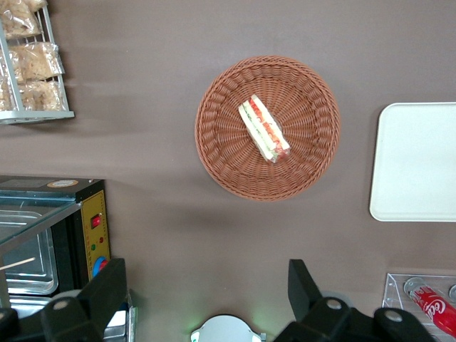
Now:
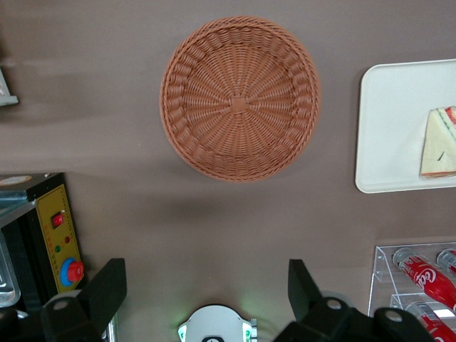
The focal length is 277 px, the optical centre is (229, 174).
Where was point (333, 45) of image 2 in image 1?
[355, 83]
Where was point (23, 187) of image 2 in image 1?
[73, 190]
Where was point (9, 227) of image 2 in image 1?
[58, 224]
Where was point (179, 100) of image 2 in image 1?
[212, 124]
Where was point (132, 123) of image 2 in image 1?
[169, 141]
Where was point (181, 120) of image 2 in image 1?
[212, 141]
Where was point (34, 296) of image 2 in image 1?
[70, 287]
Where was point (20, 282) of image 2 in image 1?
[59, 274]
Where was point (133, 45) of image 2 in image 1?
[176, 73]
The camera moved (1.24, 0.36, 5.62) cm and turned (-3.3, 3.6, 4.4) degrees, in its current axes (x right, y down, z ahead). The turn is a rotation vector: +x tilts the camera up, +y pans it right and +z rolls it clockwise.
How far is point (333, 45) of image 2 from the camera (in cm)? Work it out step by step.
Match in image 1: (355, 83)
Lens distortion: small
Without the rotation = (355, 83) rotated by (3.3, -3.6, -4.4) degrees = (329, 59)
Disparity in y = 59 - 45 = 14 px
Pixels from centre = 59 - 174 = -115 px
Depth = (focal length * move down - pixels from centre * move ahead) / disparity = (277 * 0.36 - (-115) * 5.62) / 14 = (99.72 - (-646.3)) / 14 = 746.02 / 14 = 53.3 cm
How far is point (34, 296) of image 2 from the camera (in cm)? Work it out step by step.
Match in image 1: (70, 287)
Lens distortion: small
Without the rotation = (70, 287) rotated by (3.3, -3.6, -4.4) degrees = (59, 285)
Disparity in x = 59 - 34 = 25 px
Pixels from centre = 59 - 229 = -170 px
Depth = (focal length * move right - pixels from centre * move ahead) / disparity = (277 * 1.24 - (-170) * 5.62) / 25 = (343.48 - (-955.4)) / 25 = 1298.88 / 25 = 52.0 cm
